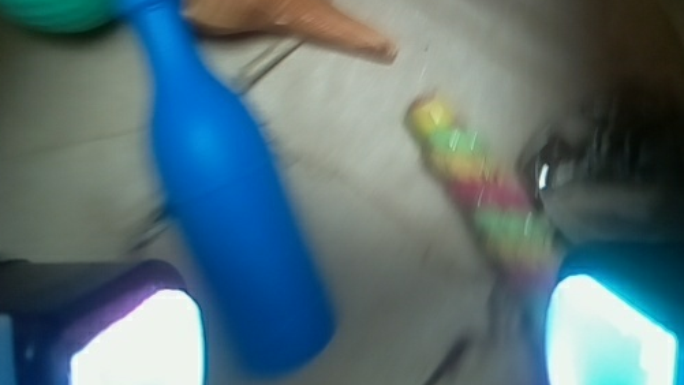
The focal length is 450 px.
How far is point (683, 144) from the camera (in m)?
0.147
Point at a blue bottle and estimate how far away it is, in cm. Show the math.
Pixel: (223, 206)
Endpoints: (165, 194), (270, 152)
Apparent size = √((270 - 165)² + (194 - 152)²) = 113 px
True size ≈ 3.0 cm
Depth = focal length · true size / apparent size = 450 · 3.0 / 113 = 11.9 cm
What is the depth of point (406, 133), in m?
0.151
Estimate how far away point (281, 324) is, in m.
0.123
